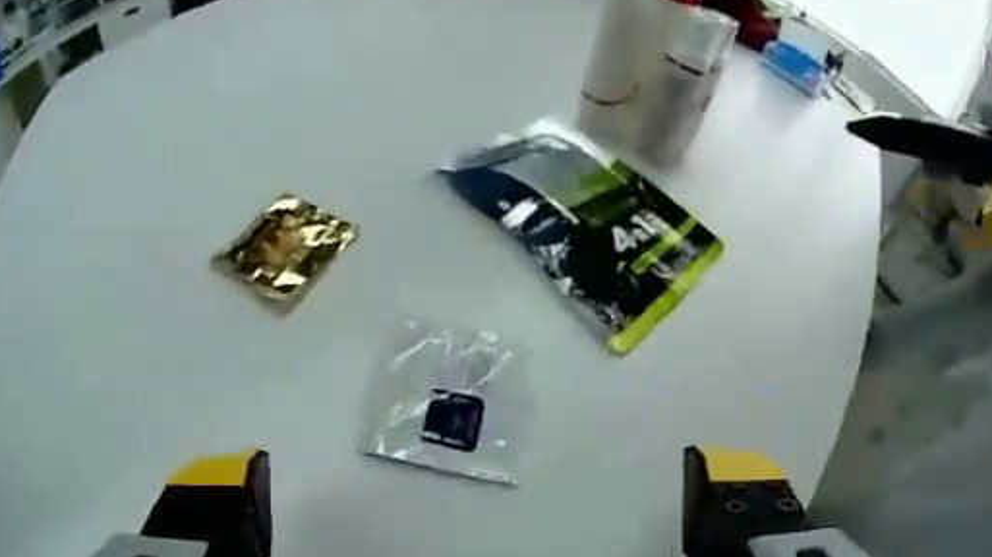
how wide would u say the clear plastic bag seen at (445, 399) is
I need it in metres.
0.064
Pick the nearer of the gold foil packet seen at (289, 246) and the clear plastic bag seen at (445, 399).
clear plastic bag
